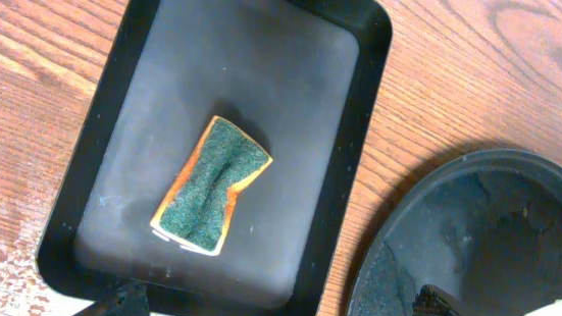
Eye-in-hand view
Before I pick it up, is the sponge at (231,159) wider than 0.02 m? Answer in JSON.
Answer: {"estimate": true}
